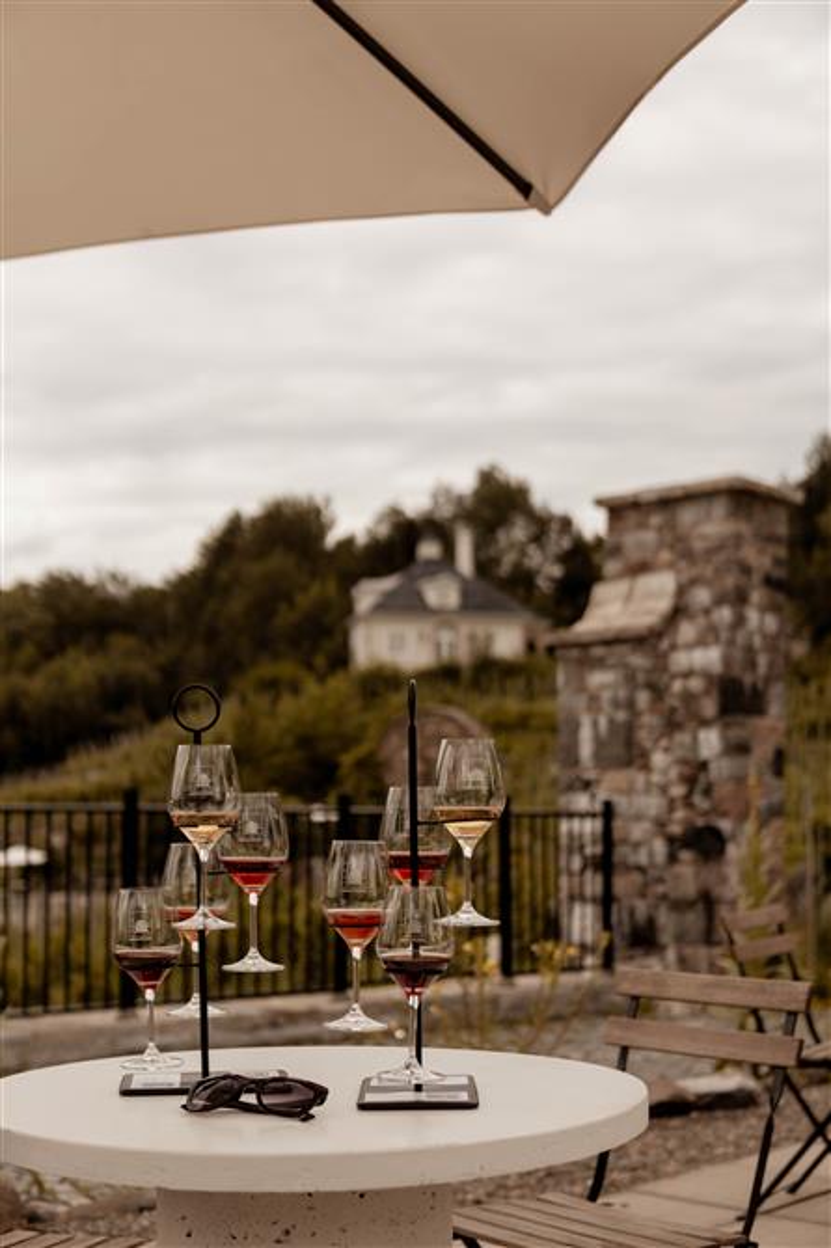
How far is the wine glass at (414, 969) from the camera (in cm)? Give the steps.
Opposite edges: (418, 885), (417, 1081)
Real span: about 31.2 cm
Apparent span = sqrt((418 - 417)^2 + (1081 - 885)^2) = 196 px
Focal length: about 1730 px
Depth = focal length * real span / apparent span = 1730 * 31.2 / 196 = 275.4 cm
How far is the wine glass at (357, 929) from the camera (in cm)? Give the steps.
Opposite edges: (355, 839), (353, 1034)
Real span: about 32.1 cm
Apparent span = sqrt((355 - 353)^2 + (1034 - 839)^2) = 195 px
Depth = focal length * real span / apparent span = 1730 * 32.1 / 195 = 284.8 cm
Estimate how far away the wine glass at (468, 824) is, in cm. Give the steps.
Opposite edges: (469, 738), (469, 930)
Real span: about 33.5 cm
Apparent span = 930 - 738 = 192 px
Depth = focal length * real span / apparent span = 1730 * 33.5 / 192 = 301.8 cm
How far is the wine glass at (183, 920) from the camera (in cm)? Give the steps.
Opposite edges: (183, 842), (196, 1017)
Real span: about 31.3 cm
Apparent span = sqrt((196 - 183)^2 + (1017 - 842)^2) = 175 px
Depth = focal length * real span / apparent span = 1730 * 31.3 / 175 = 309.4 cm
